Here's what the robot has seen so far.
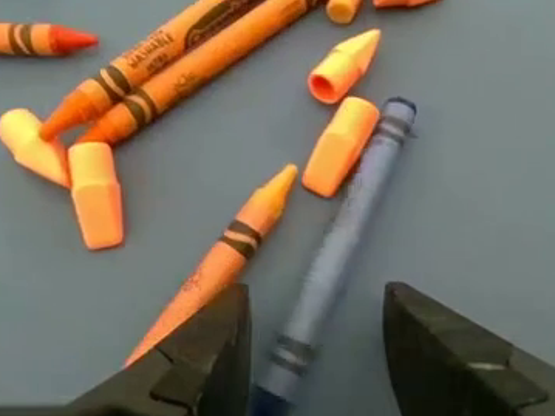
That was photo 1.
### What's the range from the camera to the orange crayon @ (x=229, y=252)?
about 4.4 inches

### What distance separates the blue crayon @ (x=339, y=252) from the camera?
about 4.5 inches

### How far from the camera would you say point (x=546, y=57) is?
about 5.7 inches

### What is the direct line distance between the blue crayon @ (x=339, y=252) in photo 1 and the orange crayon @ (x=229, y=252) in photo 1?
about 1.0 inches

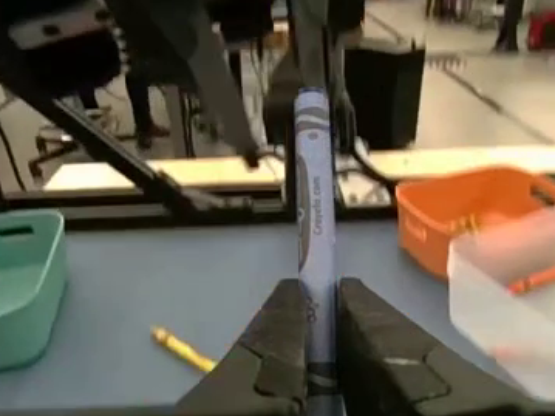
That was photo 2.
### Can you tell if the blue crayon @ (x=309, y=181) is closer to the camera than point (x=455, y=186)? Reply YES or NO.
YES

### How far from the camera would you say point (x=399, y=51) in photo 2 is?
about 103.3 inches

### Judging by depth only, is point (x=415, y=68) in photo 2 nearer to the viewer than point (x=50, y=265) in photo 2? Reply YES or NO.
NO

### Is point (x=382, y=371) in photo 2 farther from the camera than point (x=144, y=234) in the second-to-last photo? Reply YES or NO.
NO

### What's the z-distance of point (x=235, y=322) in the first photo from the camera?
about 3.3 inches

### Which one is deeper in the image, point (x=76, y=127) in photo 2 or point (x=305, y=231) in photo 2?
point (x=76, y=127) in photo 2

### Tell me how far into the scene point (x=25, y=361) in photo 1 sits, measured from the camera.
about 4.2 inches

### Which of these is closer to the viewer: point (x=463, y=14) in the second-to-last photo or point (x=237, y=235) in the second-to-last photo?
point (x=237, y=235) in the second-to-last photo

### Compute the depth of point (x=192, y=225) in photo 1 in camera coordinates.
about 4.8 inches

